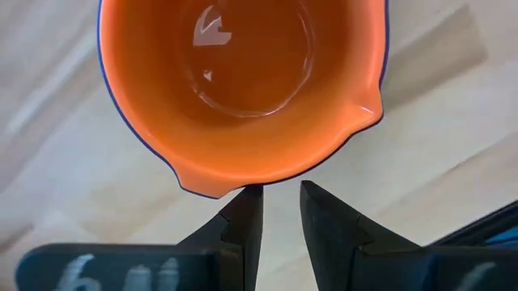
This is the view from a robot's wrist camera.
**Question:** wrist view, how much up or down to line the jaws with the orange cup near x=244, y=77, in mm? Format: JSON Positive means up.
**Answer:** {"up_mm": 44}

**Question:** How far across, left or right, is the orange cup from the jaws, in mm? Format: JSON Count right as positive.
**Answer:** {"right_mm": -19}

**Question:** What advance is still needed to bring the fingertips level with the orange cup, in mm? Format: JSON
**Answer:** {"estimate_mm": 38}

